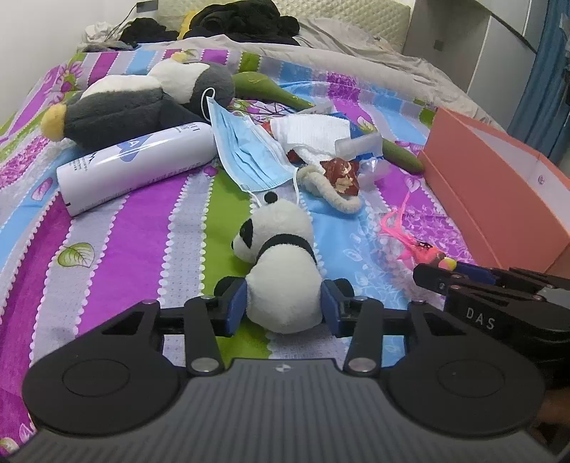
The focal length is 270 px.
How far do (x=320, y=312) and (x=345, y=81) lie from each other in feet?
2.041

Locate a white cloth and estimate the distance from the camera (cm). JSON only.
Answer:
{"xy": [310, 131], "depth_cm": 34.4}

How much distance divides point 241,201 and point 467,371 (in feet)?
0.870

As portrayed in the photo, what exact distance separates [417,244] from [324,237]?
8.9 cm

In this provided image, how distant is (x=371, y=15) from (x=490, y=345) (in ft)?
6.991

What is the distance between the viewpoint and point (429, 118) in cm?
60.3

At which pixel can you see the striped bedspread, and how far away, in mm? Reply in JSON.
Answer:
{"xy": [118, 249], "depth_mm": 209}

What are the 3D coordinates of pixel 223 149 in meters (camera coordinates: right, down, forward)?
(-0.074, -0.092, 0.319)

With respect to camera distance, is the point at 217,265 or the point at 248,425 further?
the point at 217,265

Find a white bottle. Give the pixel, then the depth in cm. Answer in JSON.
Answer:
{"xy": [139, 160], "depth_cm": 25.9}

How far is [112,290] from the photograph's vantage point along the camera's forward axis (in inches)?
6.95

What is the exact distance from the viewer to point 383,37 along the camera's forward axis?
153.2 centimetres

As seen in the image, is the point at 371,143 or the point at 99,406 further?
the point at 371,143

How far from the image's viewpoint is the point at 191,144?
30.1 centimetres

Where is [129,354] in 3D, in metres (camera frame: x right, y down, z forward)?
(-0.041, 0.035, 0.056)

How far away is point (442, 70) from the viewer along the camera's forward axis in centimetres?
167.7

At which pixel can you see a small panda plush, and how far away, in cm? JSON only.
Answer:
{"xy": [281, 249], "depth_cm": 16.2}

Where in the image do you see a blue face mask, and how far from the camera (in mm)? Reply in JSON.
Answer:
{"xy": [246, 152], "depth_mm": 355}

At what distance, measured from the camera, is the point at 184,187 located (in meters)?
0.302

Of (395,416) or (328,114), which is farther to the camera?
(328,114)

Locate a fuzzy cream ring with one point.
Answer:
(335, 195)

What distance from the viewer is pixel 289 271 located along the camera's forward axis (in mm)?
146

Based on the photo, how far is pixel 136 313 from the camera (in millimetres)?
82
